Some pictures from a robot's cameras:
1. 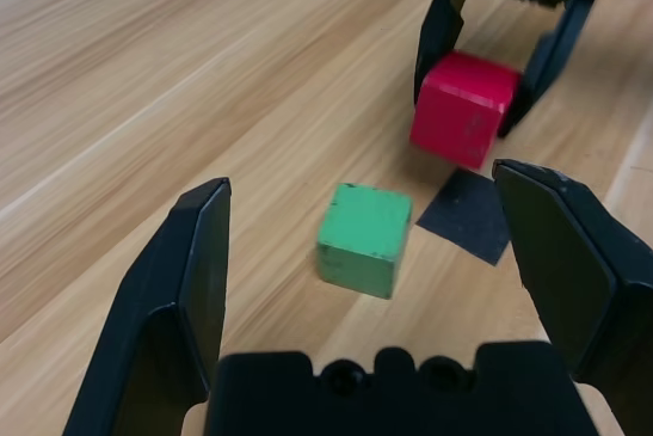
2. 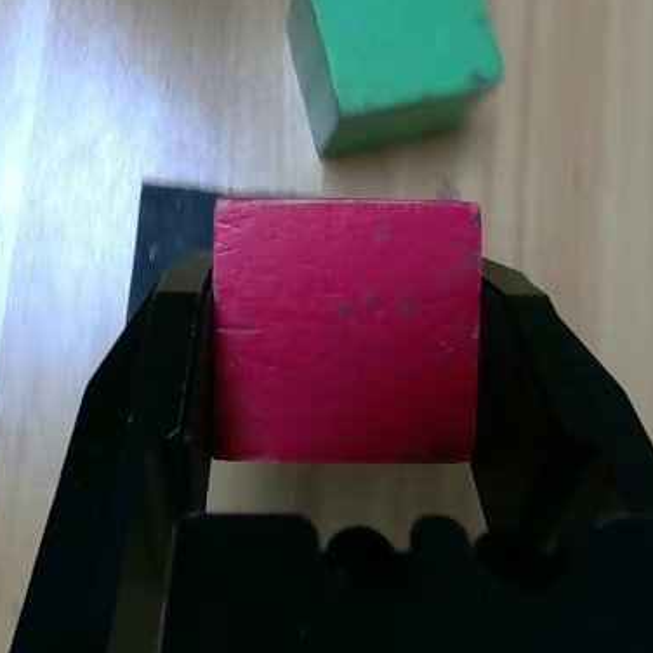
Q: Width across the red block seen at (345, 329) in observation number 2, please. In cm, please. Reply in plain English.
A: Probably around 4.0cm.
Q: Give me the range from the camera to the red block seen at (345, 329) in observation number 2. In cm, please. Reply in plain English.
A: 10.2cm or so.
